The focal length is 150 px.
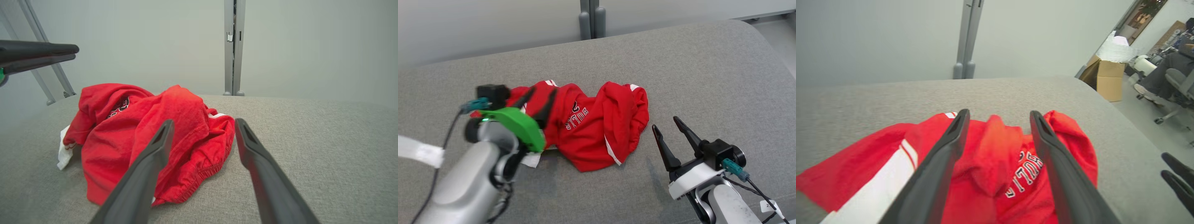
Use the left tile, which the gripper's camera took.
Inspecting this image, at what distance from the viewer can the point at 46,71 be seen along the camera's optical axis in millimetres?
733

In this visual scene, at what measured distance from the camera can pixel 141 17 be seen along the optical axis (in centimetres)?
58.4

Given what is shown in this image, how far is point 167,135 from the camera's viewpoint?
95mm

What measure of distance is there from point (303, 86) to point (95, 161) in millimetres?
638

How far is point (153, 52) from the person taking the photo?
64.6 centimetres

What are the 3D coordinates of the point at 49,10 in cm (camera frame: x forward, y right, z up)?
(63.8, -66.7, 44.6)

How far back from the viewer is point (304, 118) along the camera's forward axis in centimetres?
28.4

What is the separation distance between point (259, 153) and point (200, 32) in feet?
1.93

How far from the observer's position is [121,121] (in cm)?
18.8

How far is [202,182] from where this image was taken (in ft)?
0.62

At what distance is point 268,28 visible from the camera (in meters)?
0.50

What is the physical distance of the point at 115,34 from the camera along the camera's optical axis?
638 mm

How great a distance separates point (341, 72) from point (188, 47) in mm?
534

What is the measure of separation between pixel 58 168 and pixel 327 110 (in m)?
0.49

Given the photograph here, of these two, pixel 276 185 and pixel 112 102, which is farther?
pixel 112 102

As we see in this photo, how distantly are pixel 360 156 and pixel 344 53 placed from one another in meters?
0.41

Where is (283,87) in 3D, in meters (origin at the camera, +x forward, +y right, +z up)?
(0.574, 0.319, 0.091)

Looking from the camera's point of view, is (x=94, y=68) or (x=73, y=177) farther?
(x=94, y=68)

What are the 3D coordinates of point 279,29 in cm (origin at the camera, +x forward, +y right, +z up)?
(48.9, 26.0, 26.5)

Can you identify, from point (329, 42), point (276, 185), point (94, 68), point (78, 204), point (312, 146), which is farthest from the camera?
point (94, 68)

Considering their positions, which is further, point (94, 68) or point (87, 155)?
point (94, 68)

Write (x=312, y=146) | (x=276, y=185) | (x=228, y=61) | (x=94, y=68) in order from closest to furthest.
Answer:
(x=276, y=185)
(x=312, y=146)
(x=228, y=61)
(x=94, y=68)

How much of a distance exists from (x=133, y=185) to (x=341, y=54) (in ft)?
2.13
